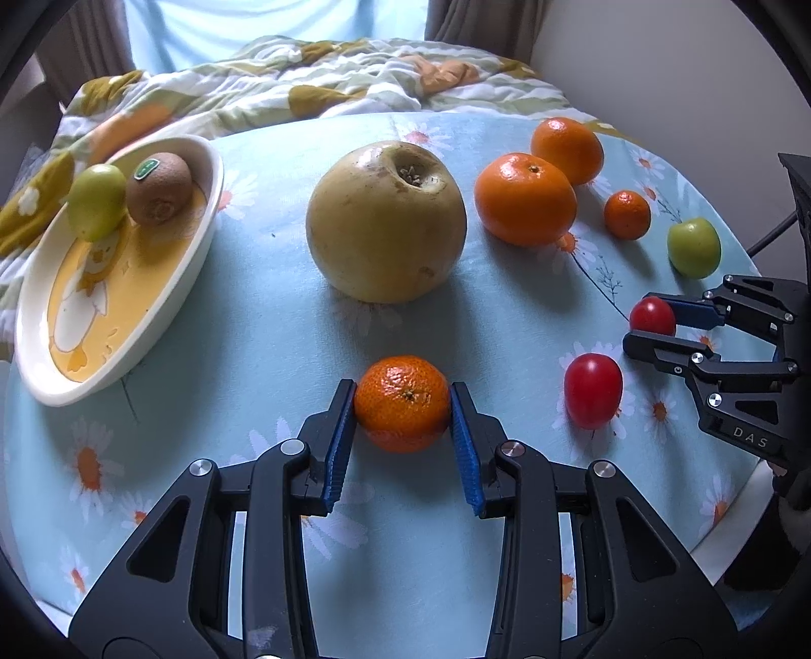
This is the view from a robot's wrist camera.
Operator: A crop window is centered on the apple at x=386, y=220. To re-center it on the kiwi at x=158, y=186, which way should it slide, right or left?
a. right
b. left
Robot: b.
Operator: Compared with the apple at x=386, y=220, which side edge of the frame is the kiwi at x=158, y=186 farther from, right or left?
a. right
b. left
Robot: a.
